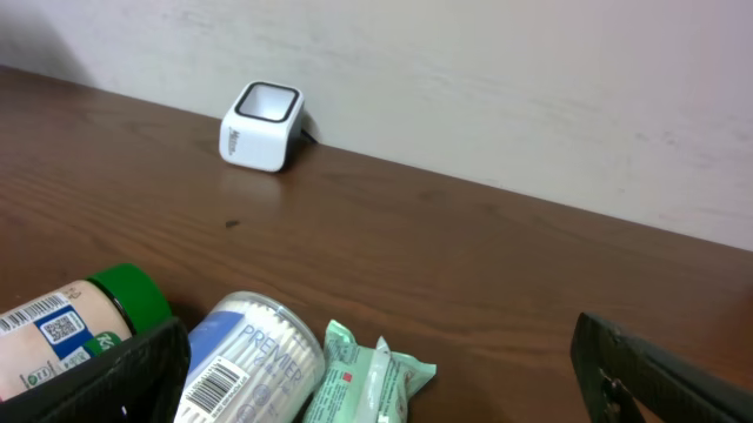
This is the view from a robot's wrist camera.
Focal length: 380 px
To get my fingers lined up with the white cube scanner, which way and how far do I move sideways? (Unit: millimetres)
Left 147 mm.
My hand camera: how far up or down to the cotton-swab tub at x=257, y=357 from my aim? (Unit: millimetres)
Down 77 mm.
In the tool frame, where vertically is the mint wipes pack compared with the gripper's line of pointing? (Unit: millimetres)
Down 124 mm.
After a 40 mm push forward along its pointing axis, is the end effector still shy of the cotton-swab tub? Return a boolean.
True
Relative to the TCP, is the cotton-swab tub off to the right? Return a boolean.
False
